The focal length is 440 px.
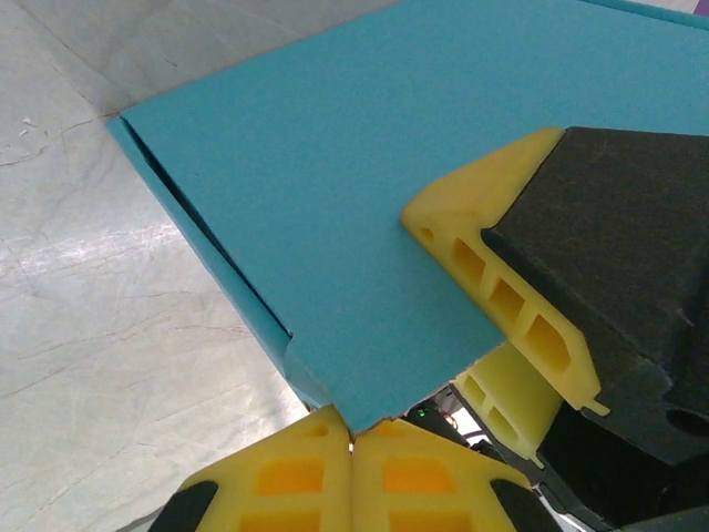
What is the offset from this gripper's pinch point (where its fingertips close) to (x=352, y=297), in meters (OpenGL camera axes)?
(0.000, 0.028, -0.008)

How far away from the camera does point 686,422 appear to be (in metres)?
0.067

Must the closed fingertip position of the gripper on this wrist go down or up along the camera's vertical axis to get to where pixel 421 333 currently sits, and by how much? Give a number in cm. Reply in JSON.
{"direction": "up", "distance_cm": 2.1}

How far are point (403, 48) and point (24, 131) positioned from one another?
14.3 cm

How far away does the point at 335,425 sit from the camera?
0.265 ft

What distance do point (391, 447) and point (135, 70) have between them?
0.536 feet

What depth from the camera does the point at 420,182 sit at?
12.2 centimetres

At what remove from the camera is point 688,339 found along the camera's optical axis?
6.8 centimetres

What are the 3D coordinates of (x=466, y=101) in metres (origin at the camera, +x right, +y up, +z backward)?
(0.040, 0.055, -0.145)

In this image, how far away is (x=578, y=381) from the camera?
7.4cm

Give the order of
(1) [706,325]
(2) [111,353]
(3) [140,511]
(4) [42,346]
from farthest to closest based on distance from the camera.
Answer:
(3) [140,511] > (2) [111,353] > (4) [42,346] > (1) [706,325]

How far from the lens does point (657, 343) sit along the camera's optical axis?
0.062m

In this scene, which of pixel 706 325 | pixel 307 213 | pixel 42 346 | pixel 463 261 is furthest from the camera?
pixel 42 346

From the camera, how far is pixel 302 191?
123mm

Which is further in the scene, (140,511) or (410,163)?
(140,511)

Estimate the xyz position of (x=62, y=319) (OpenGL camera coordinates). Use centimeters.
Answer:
(-13.0, -2.4, -19.7)

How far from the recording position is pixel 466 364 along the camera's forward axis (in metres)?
0.089

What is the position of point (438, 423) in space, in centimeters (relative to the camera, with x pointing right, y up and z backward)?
(9.7, -16.8, -46.7)

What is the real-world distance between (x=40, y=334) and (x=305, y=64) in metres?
0.166

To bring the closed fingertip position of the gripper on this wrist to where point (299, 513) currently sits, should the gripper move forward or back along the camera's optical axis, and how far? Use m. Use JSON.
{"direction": "back", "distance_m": 0.035}

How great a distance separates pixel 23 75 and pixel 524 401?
18.6 centimetres

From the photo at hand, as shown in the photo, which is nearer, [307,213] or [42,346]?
[307,213]

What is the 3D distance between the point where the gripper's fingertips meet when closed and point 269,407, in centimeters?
25.1

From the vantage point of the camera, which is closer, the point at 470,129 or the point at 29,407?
the point at 470,129

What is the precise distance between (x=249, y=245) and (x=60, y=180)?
10.5 cm

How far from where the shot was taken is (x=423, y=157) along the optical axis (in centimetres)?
12.8
